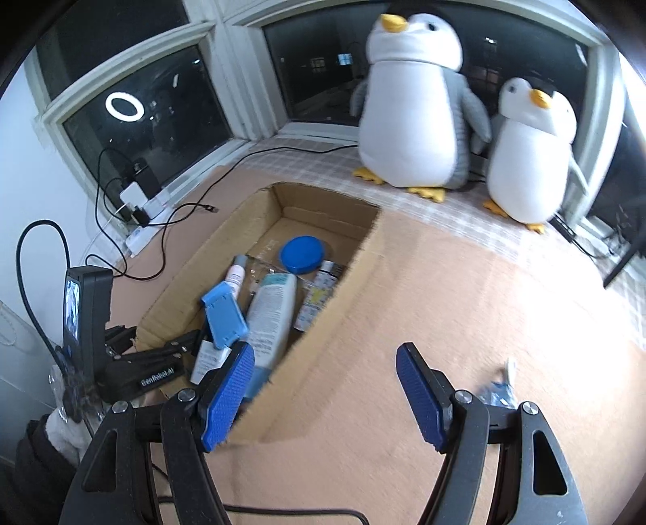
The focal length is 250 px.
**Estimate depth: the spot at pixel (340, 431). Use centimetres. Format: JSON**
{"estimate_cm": 18.6}

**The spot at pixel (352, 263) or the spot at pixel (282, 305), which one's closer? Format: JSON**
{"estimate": "spot at pixel (352, 263)"}

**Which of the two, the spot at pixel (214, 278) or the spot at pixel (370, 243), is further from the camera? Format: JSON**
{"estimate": "spot at pixel (214, 278)"}

